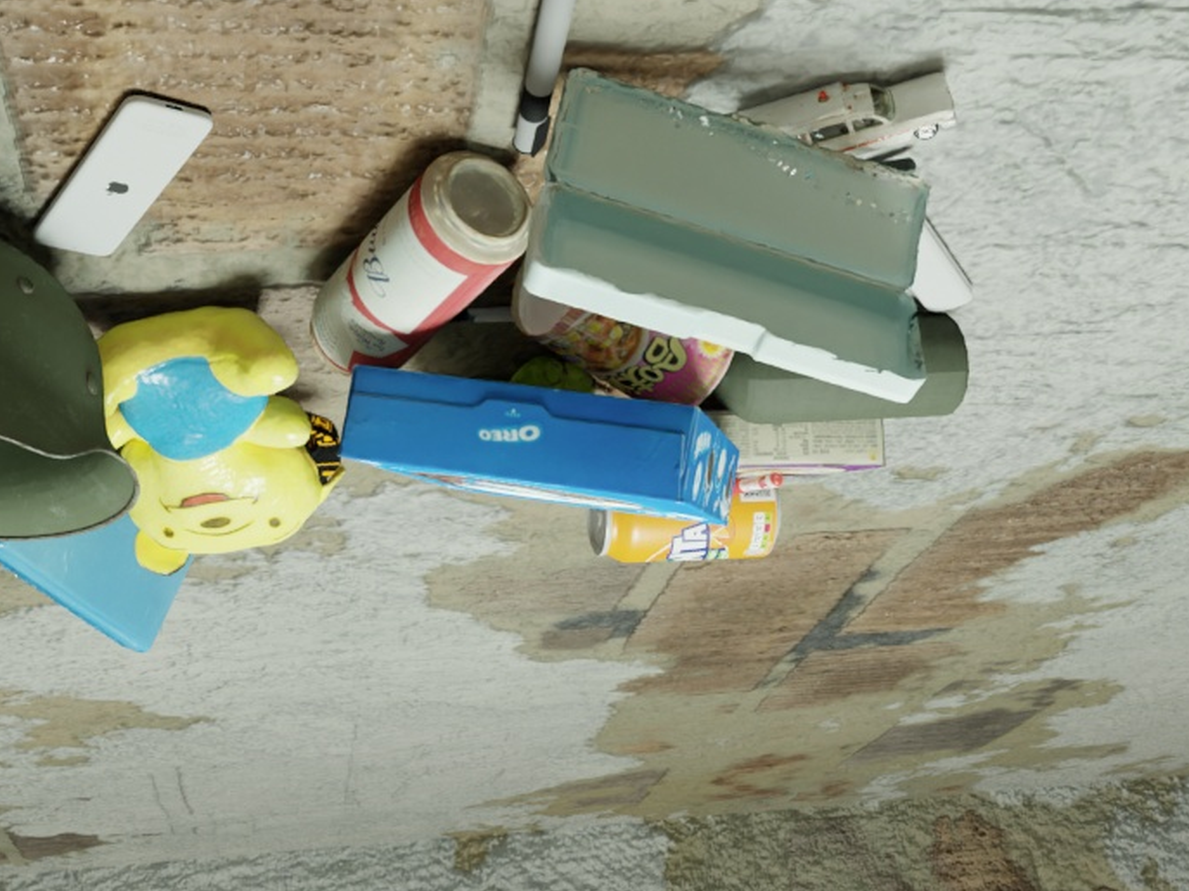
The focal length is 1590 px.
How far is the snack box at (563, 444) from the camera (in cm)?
95.4
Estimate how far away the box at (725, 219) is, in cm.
77.0
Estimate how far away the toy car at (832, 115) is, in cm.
82.0
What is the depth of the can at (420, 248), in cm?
88.3
